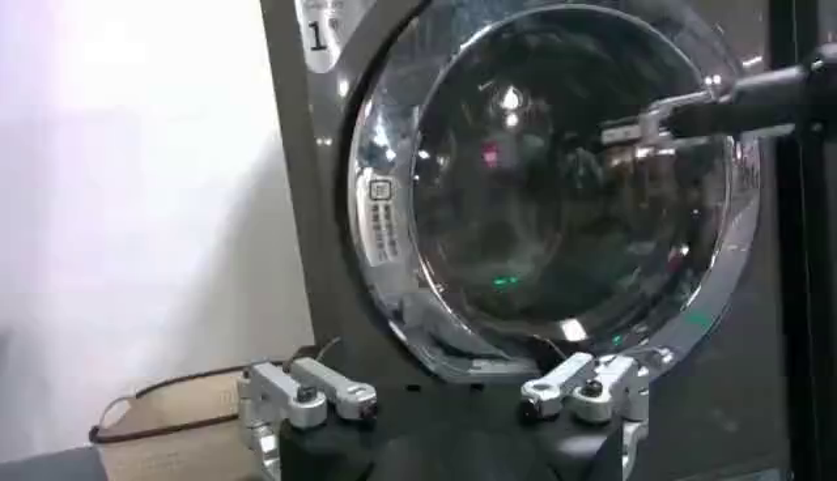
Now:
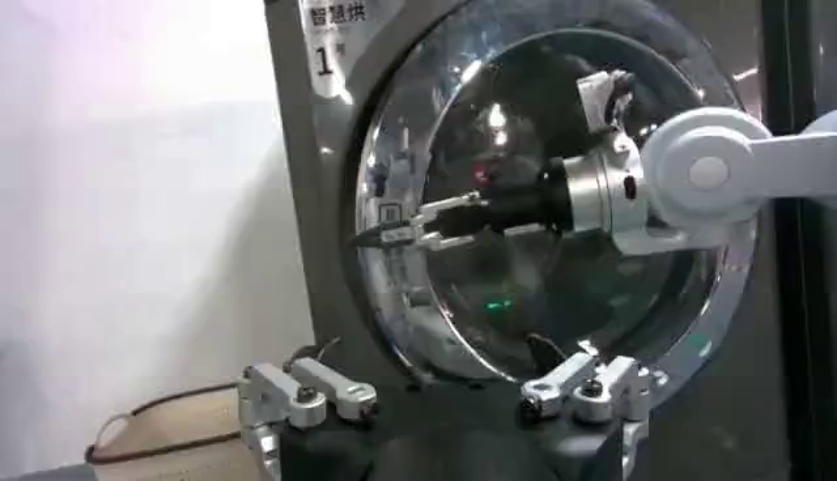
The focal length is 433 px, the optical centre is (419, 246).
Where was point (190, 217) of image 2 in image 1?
[190, 203]
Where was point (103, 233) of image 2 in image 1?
[104, 219]
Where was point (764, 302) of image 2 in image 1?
[765, 282]
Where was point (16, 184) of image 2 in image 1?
[16, 171]
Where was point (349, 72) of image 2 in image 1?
[343, 47]
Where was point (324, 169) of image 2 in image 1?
[320, 147]
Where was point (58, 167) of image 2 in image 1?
[57, 154]
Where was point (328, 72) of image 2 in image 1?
[321, 48]
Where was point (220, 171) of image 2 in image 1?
[219, 157]
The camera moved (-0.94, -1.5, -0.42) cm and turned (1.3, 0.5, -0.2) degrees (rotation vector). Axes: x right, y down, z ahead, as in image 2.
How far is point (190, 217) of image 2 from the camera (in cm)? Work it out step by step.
Match in image 1: (190, 203)
Lens distortion: small
Corrected for the turn = (190, 203) rotated by (-1.3, -0.5, 0.2) degrees = (186, 212)
Shift in y = 212 - 217 = -5 px, too small to triangulate
Estimated depth ≈ 127.1 cm
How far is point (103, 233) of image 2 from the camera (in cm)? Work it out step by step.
Match in image 1: (104, 219)
Lens distortion: small
Corrected for the turn = (104, 219) rotated by (-1.3, -0.5, 0.2) degrees = (99, 228)
Shift in y = 228 - 233 = -5 px, too small to triangulate
Estimated depth ≈ 123.4 cm
